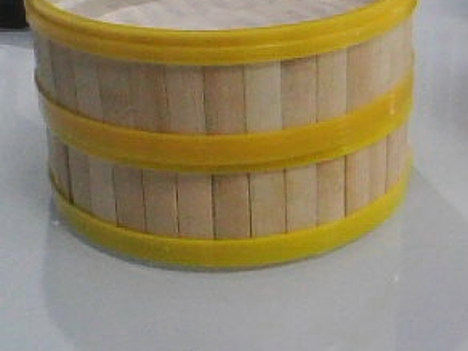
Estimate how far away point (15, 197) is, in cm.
47.5
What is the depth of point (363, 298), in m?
0.385
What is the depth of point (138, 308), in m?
0.378
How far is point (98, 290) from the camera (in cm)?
39.3
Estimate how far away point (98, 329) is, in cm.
36.6
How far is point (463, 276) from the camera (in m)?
0.401
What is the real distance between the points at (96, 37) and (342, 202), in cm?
14.9
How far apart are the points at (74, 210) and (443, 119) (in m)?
0.277
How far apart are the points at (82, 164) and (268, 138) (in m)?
0.104
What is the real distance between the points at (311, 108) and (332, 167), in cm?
3.9
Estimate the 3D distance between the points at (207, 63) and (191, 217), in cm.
8.3
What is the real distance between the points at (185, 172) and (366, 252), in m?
0.109
